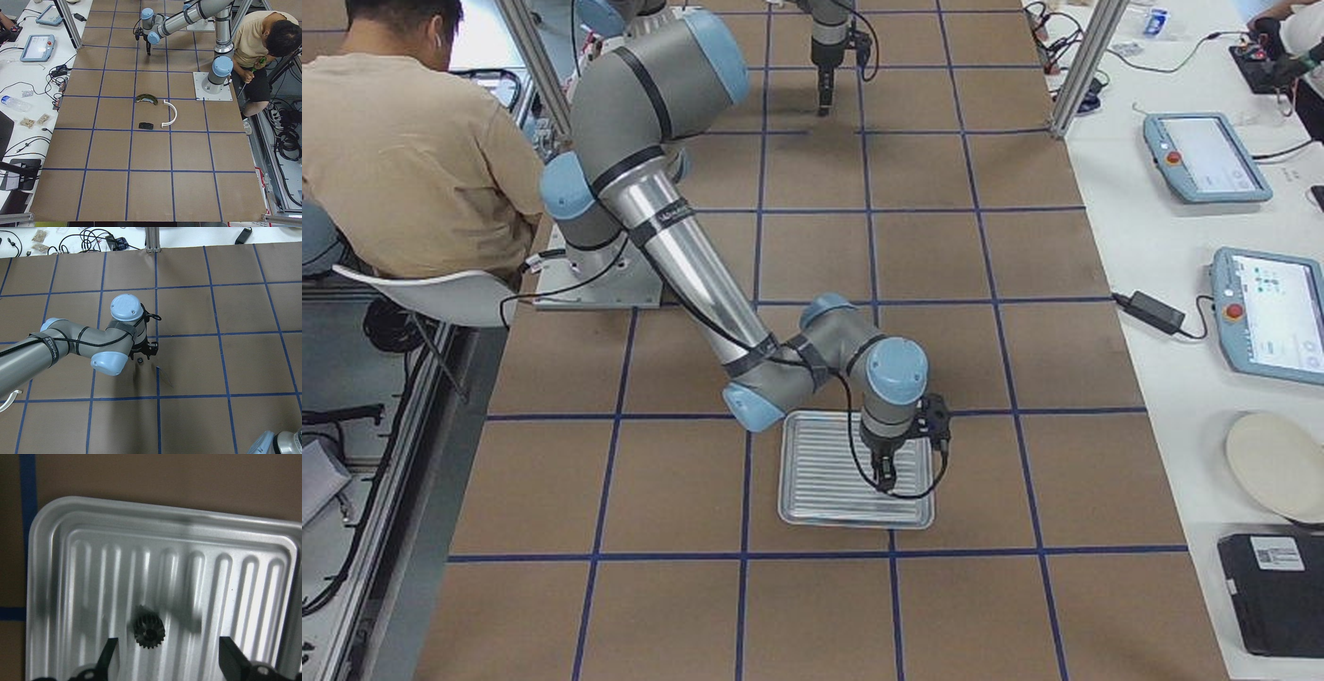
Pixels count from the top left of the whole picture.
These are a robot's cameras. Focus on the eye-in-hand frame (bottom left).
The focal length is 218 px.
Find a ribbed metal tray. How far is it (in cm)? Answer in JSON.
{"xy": [71, 572], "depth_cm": 14.9}
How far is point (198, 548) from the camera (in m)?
0.155
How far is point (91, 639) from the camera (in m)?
0.158
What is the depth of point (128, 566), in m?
0.152
